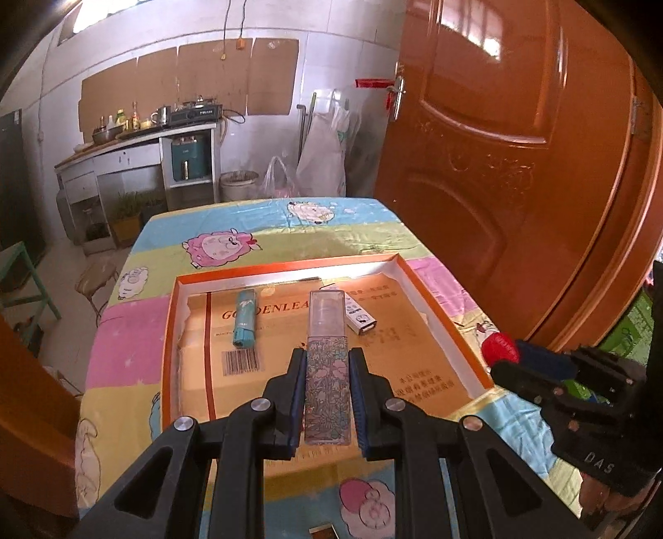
How distant is the surface at column 359, row 329 from the surface at column 229, row 155?
[1] 293.5 centimeters [2] 187.2 centimeters
Answer: 2
How distant is the surface at column 206, row 301 from the surface at column 136, row 197?
[1] 86.8 centimeters [2] 43.3 centimeters [3] 174.0 centimeters
Answer: 3
How distant is the surface at column 494, row 406 from the surface at column 522, row 285?
[1] 39.9 centimeters [2] 78.4 centimeters
Answer: 1
